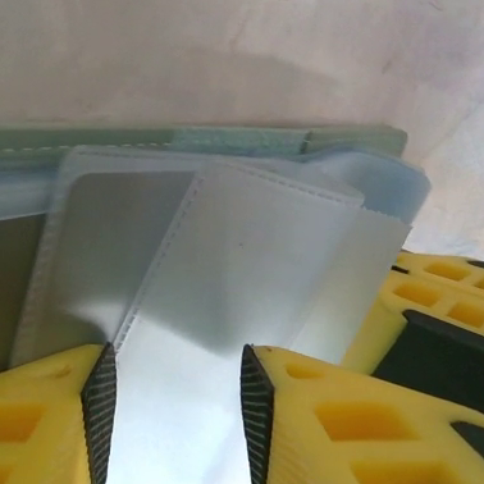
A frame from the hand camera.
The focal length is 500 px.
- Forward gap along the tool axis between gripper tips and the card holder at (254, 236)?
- 0.8 inches
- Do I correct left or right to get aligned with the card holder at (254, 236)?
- Right
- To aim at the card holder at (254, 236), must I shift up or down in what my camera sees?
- Up
